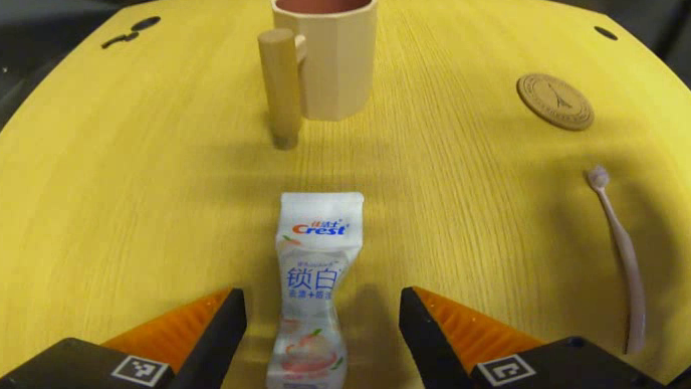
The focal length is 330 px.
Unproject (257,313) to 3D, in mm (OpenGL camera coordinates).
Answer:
(-50, -80, -173)

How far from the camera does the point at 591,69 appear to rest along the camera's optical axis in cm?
31.8

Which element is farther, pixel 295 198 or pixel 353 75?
pixel 353 75

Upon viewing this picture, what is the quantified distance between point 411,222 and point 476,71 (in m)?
0.21

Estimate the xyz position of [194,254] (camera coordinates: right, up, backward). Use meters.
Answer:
(-0.097, -0.047, -0.191)

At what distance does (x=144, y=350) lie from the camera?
85 mm

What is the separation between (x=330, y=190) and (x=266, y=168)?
0.170 feet

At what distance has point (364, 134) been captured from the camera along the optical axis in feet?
0.82

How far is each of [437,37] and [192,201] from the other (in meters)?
0.33

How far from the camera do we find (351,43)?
199mm

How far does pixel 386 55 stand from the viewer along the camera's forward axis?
1.018 ft

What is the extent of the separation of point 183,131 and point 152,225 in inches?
4.00

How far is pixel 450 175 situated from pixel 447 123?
0.06 metres

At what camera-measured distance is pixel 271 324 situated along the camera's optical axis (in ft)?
0.56

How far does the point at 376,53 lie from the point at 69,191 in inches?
13.52

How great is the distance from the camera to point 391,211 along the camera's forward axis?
21.2cm

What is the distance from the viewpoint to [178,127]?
0.824 ft

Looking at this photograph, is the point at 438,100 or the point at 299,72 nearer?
the point at 299,72

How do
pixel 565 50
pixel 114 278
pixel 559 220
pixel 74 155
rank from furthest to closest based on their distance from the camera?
pixel 565 50 → pixel 74 155 → pixel 559 220 → pixel 114 278

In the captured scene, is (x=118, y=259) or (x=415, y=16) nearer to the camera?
(x=118, y=259)

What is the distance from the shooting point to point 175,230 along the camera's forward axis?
19.9cm

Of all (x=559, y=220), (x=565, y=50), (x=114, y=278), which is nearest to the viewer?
(x=114, y=278)

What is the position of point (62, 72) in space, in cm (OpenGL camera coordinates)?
(-43.6, 19.7, -31.8)
